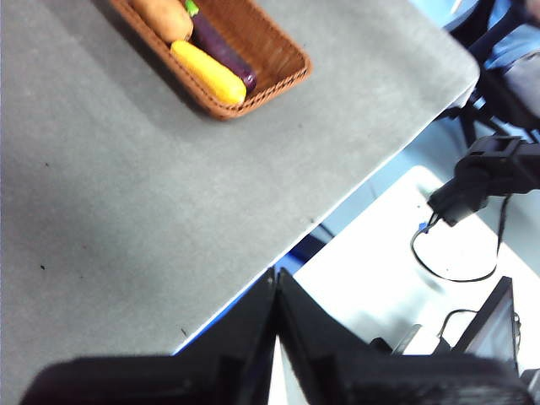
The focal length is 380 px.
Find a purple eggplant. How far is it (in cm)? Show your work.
Pixel: (207, 38)
Edge pixels: (191, 19), (252, 89)
Apparent size = √((252 - 191)² + (89 - 19)²) = 93 px
True size ≈ 13.7 cm
Depth = focal length × true size / apparent size = 380 × 13.7 / 93 = 56.0 cm
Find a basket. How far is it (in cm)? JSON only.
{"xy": [278, 61], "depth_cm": 58.1}
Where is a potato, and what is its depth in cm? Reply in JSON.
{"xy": [165, 16], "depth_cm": 53.0}
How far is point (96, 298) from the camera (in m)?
0.39
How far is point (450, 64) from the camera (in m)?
0.80
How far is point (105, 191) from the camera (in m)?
0.44
